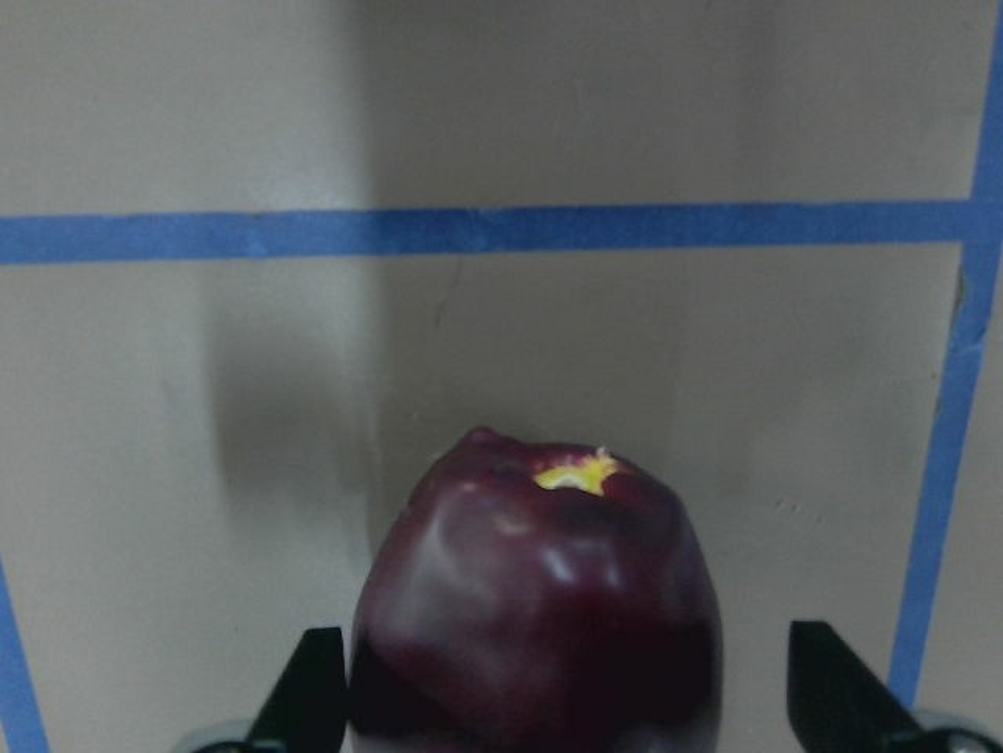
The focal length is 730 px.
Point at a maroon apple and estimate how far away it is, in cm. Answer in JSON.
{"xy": [535, 579], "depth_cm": 14.2}
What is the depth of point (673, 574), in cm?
15.6
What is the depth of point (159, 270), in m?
0.15
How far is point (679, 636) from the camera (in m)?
0.15
